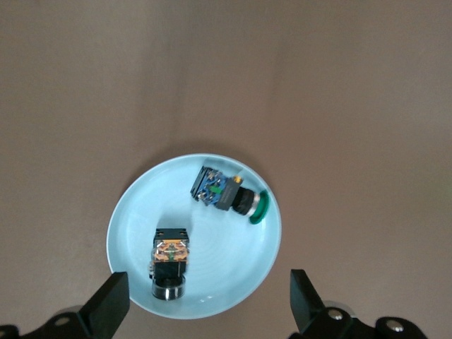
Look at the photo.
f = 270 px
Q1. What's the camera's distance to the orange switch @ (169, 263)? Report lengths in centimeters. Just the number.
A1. 26.8

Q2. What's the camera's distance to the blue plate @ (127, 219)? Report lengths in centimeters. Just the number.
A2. 28.3

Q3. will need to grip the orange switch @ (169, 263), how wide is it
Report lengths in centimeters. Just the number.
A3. 3.4

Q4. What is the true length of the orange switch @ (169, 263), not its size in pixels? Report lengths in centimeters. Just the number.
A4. 6.9

